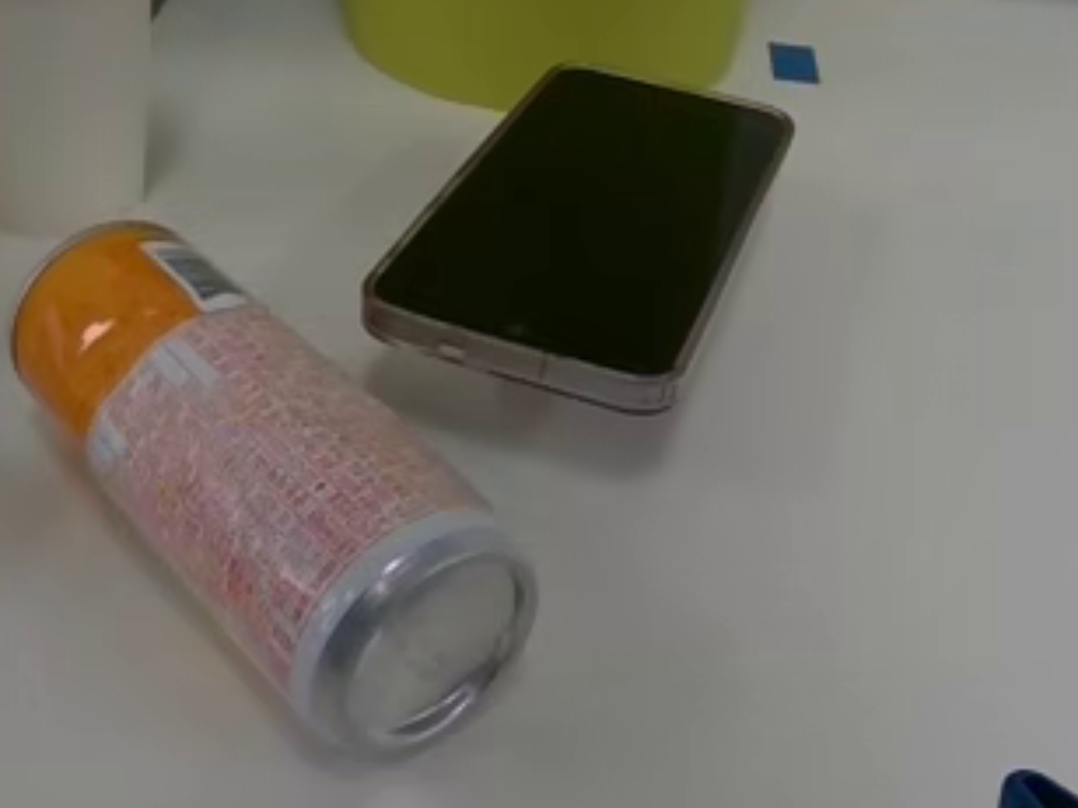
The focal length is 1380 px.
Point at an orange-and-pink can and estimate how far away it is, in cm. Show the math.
Position in the image: (309, 522)
Opposite edges: (170, 564), (364, 393)
Size in the image = √((364 - 170)² + (564 - 393)²) = 259 px
True size ≈ 5.1 cm
Distance from the camera = focal length × true size / size in the image = 1380 × 5.1 / 259 = 27.2 cm
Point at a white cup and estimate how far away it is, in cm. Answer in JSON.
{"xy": [36, 43], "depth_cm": 36.2}
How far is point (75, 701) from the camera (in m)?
0.27
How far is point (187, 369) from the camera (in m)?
0.28
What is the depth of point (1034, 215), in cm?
46.8
